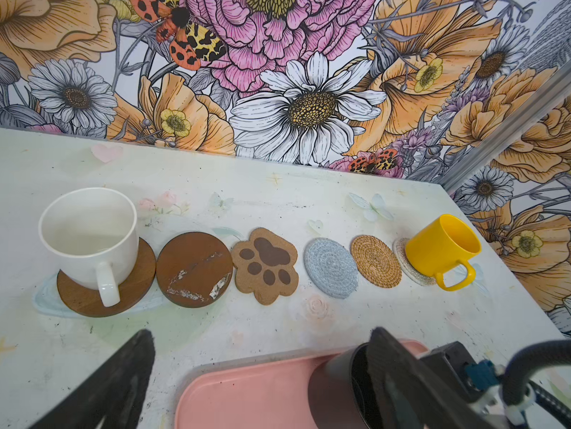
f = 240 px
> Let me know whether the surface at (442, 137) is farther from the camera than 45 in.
Nope
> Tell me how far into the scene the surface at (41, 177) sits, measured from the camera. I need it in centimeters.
From the viewpoint of this photo, the surface at (41, 177) is 34.1 cm away.
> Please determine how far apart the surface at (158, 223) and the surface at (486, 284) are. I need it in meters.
The segment joining the surface at (158, 223) and the surface at (486, 284) has a length of 0.694 m.
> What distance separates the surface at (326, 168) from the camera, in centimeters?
The surface at (326, 168) sits 68.0 cm from the camera.
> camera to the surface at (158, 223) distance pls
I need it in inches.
In this image, the depth of the surface at (158, 223) is roughly 14.6 in.
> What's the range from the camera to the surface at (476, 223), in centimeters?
From the viewpoint of this photo, the surface at (476, 223) is 79.2 cm away.
